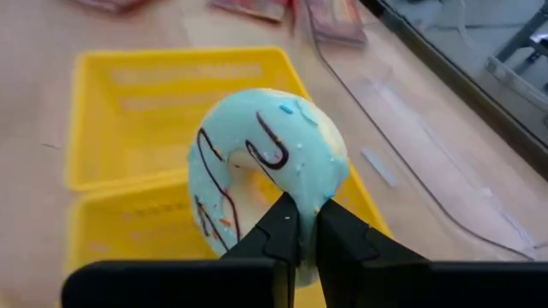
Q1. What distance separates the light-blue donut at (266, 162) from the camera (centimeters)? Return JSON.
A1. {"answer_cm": 9.5}

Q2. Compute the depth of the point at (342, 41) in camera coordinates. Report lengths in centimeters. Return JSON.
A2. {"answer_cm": 36.5}

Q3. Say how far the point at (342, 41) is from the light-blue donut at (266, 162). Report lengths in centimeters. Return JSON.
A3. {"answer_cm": 32.3}

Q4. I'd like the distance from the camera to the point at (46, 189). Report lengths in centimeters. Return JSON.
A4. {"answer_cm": 18.4}

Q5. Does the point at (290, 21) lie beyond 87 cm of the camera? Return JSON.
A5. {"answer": false}

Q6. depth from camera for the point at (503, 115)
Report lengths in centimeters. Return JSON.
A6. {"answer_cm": 31.9}

